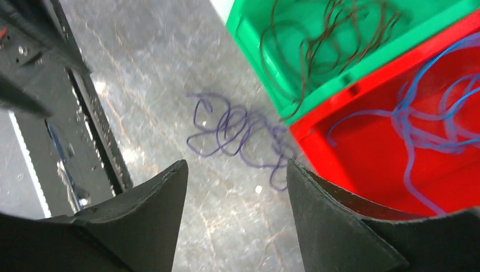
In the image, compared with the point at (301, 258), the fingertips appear higher.
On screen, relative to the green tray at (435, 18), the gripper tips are lower.
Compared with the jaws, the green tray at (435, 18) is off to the right.
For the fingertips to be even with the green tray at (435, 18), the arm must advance 0.080 meters.
